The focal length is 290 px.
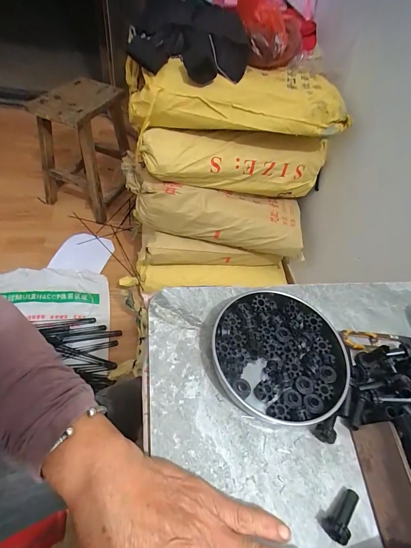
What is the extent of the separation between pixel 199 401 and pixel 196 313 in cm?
9.7

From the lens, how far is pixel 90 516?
0.19 metres

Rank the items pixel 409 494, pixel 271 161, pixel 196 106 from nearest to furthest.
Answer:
pixel 409 494 < pixel 196 106 < pixel 271 161

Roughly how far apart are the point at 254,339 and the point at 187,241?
32.20 inches

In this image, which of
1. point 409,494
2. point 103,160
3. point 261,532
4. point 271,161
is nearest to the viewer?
point 261,532

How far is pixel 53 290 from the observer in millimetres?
1279

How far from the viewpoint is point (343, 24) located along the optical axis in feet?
3.28

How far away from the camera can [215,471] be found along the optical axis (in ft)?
0.81

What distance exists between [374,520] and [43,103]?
65.27 inches

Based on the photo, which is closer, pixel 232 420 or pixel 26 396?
pixel 26 396

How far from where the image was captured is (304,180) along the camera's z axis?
3.432 feet

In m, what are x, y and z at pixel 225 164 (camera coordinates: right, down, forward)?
(0.063, -0.340, 0.918)

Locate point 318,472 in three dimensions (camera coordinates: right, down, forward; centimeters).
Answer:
(9.9, 17.4, 25.8)

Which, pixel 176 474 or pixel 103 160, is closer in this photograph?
pixel 176 474

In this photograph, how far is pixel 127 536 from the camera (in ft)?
0.61

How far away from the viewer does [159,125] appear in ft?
2.83

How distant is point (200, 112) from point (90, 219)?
99.8 centimetres

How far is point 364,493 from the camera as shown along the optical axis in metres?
0.25

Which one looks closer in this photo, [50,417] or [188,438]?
[50,417]

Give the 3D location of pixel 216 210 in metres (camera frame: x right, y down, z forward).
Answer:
(0.037, -0.217, 1.012)

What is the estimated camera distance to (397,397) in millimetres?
293

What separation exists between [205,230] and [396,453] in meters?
0.86

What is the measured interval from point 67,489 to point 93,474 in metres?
0.02
